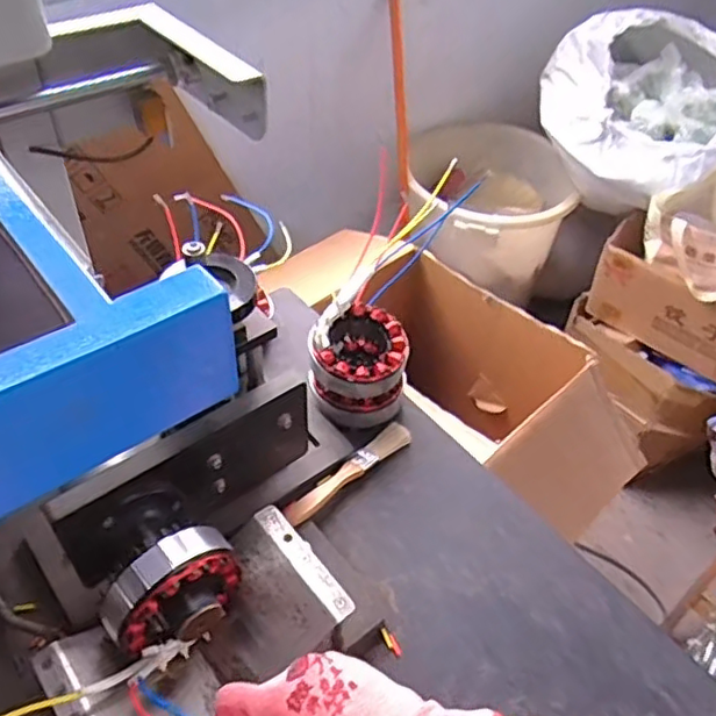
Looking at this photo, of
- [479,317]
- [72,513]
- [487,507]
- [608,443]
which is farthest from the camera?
[479,317]

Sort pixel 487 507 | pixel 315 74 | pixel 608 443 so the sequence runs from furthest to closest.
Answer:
pixel 315 74 > pixel 608 443 > pixel 487 507

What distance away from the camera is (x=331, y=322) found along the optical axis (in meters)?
0.620

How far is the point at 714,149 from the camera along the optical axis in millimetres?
1271

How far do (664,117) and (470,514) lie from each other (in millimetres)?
1104

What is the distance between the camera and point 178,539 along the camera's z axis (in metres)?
0.443

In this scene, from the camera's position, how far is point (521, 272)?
1548 millimetres

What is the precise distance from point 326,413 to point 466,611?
211mm

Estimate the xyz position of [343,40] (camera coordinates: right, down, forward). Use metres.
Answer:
(-0.029, -0.634, 1.379)

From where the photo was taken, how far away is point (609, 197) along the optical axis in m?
1.407

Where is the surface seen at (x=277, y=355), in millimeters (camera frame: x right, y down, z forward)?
(-81, -3, 696)

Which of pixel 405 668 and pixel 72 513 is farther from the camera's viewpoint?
pixel 405 668

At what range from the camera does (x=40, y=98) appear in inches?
19.30

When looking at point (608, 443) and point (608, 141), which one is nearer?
point (608, 443)

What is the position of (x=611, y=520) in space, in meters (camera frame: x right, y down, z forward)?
(0.535, 0.342, 1.459)

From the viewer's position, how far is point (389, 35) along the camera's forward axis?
1.385 m

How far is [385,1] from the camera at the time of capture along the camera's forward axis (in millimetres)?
1371

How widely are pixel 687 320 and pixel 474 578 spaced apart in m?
0.968

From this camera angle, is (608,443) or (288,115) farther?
(288,115)

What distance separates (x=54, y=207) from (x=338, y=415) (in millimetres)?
292

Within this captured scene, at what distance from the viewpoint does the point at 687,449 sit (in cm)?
138.6

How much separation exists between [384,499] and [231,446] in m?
0.160

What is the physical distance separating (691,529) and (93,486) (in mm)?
1336
